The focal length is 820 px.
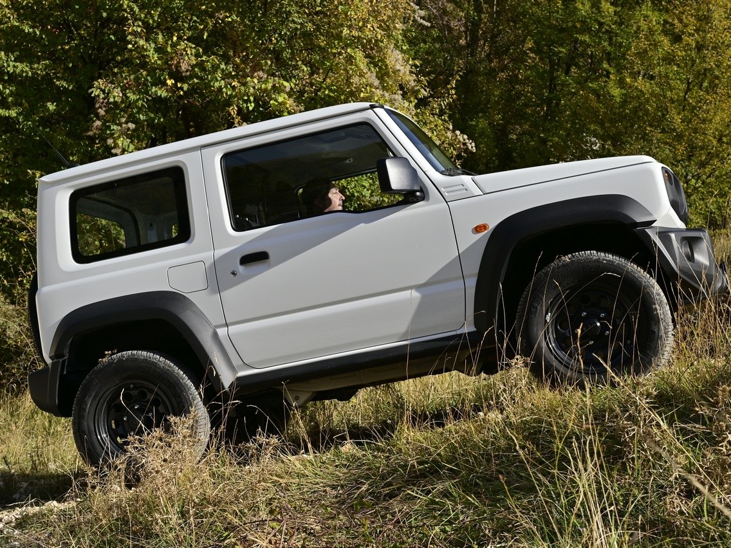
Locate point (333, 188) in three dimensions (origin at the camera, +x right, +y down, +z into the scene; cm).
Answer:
(-19, -51, 482)

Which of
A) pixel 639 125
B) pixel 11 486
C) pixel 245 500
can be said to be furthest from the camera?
pixel 639 125

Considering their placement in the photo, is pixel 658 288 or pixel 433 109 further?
pixel 433 109

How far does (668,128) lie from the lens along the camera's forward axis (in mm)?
17447

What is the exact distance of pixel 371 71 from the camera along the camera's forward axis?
12.7 meters

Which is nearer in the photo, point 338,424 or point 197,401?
point 197,401

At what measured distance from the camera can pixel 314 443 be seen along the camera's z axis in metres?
5.93

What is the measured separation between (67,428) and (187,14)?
625 centimetres

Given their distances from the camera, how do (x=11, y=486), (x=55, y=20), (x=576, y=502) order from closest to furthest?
(x=576, y=502) → (x=11, y=486) → (x=55, y=20)

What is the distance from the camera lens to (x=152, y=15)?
11282 mm

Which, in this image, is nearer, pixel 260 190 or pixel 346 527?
pixel 346 527

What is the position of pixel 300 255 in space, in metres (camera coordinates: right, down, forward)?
(-0.37, -0.11, 4.57)

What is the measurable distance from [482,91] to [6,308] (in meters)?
18.9

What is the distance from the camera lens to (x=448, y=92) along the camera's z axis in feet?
49.2

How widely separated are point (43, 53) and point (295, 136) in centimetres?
816

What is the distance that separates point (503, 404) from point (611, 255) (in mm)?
959

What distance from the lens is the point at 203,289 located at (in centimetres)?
471

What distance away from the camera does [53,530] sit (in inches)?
165

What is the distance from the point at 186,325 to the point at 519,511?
7.53 feet

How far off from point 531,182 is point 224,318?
1884 mm

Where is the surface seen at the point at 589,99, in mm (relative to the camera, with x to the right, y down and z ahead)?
(5419, -4235, 19903)

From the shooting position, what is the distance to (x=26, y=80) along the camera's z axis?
37.2 ft

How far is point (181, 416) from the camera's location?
14.4 feet
